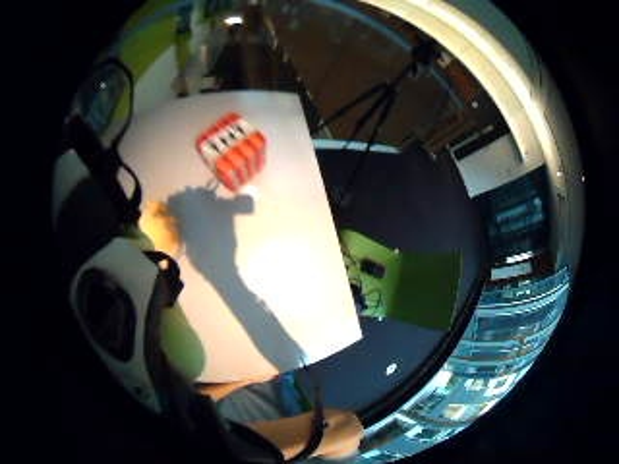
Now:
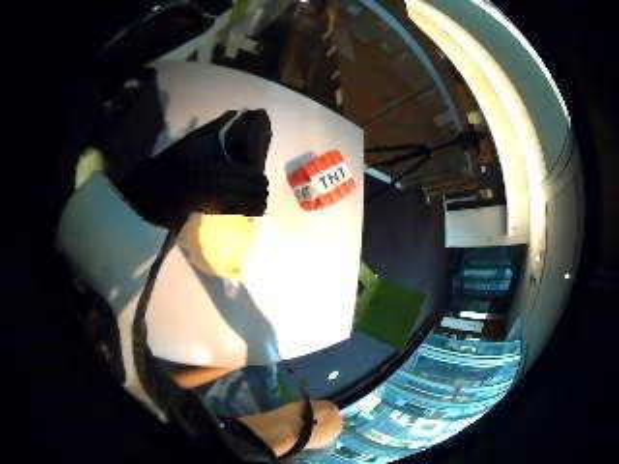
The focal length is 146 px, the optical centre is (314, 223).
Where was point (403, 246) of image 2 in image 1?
[423, 211]
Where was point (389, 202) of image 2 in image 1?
[392, 170]
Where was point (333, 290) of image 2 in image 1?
[308, 279]
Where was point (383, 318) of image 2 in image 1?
[418, 296]
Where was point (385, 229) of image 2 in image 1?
[397, 199]
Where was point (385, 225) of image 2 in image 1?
[396, 195]
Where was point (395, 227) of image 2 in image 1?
[407, 194]
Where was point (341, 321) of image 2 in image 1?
[339, 318]
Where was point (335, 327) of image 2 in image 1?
[332, 327]
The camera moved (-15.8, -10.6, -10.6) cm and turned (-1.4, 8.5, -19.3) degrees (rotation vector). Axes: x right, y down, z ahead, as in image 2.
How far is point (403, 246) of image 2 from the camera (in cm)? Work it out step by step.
Same point in image 1: (423, 211)
Lens distortion: too large to triangulate
Depth by eye ~ 218.6 cm
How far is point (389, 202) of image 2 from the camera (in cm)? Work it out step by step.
Same point in image 1: (392, 170)
Lens distortion: too large to triangulate
Depth by eye ~ 206.3 cm
